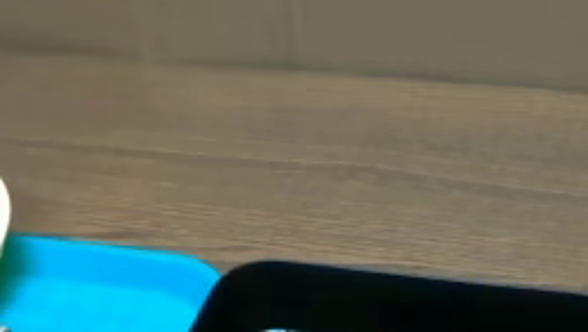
direct distance the surface at column 210, row 51–the surface at column 337, row 146: 7.2 inches
camera-to-surface at column 580, row 80 distance: 22.7 inches
depth diff the surface at column 210, row 51 - the surface at column 234, row 164: 5.4 inches
lens-to-surface at column 205, row 226 distance: 17.9 inches
